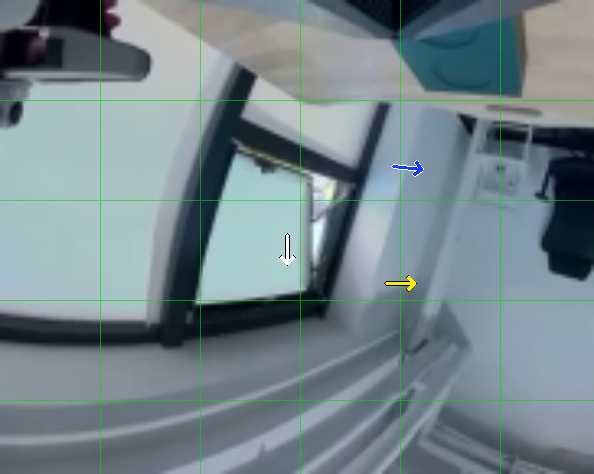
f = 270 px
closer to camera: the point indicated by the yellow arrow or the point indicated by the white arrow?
The point indicated by the white arrow sits closer.

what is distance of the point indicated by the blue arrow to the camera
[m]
It's about 1.58 m away.

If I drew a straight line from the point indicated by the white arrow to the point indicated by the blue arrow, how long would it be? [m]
Roughly 1.06 m in a straight line.

